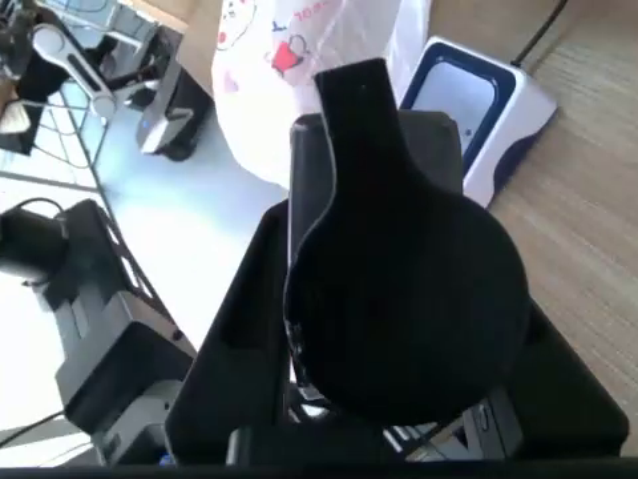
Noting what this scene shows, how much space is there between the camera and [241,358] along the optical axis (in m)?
0.084

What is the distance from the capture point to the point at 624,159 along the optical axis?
28.9 centimetres

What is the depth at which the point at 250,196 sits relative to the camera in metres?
1.668

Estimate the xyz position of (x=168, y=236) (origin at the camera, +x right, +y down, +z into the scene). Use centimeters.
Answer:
(-71.0, -1.6, 204.7)

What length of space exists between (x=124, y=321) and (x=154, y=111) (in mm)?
1580

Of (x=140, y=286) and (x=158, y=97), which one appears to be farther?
(x=158, y=97)

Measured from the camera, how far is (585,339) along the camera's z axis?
0.968ft

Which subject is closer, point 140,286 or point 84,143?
point 140,286

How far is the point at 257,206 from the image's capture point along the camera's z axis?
1641 mm

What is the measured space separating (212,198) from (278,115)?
1418 millimetres

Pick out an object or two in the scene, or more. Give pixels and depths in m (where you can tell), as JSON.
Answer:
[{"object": "scanner", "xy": [473, 95], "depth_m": 0.303}, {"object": "shopping bag", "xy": [298, 55], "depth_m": 0.508}, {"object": "dark package", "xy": [392, 272]}]

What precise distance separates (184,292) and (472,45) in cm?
174.9

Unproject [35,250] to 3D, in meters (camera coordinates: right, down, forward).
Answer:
(-0.343, 0.014, 0.523)

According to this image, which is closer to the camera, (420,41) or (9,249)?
(420,41)

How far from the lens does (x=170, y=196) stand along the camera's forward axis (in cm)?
207.6

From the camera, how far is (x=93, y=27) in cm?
227.7

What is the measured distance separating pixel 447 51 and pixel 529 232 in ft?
0.488

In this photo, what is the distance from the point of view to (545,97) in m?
0.307
